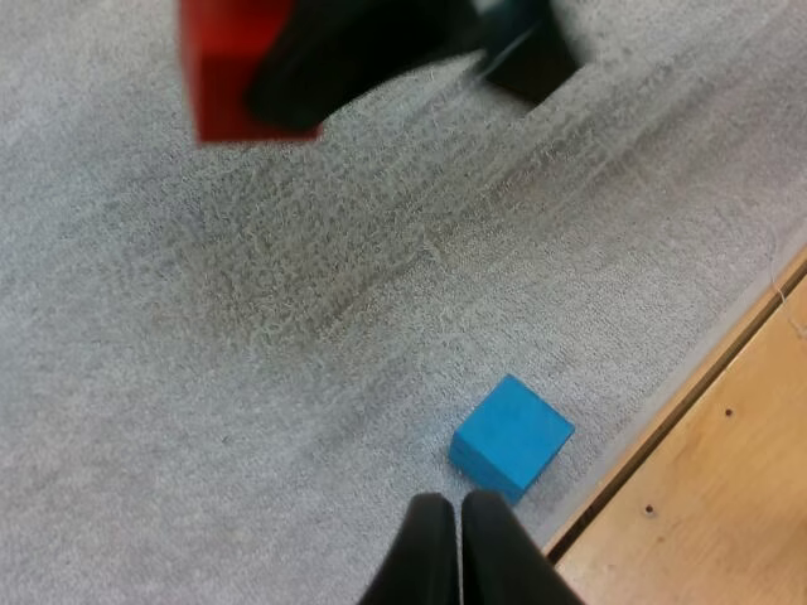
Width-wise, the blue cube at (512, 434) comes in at 4.0 cm.
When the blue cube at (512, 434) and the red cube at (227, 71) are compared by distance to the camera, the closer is the red cube.
